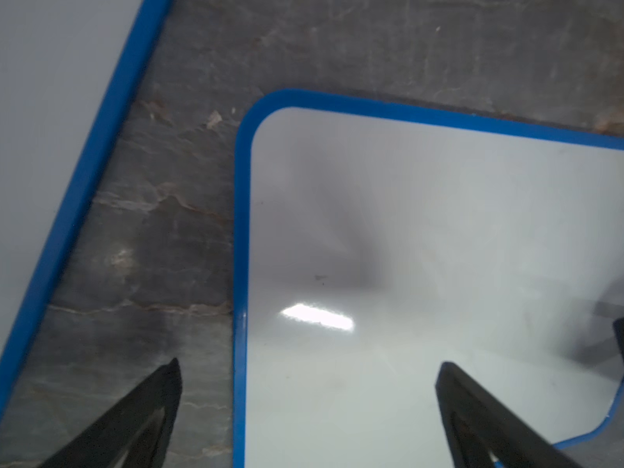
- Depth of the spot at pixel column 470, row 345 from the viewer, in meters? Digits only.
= 0.158
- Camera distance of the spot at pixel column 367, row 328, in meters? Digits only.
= 0.132
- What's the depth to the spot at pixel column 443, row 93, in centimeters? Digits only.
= 11.2
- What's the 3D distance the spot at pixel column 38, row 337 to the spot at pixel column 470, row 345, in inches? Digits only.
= 8.0
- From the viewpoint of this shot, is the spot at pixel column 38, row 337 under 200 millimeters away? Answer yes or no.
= yes
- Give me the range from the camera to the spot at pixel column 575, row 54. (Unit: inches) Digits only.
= 5.0
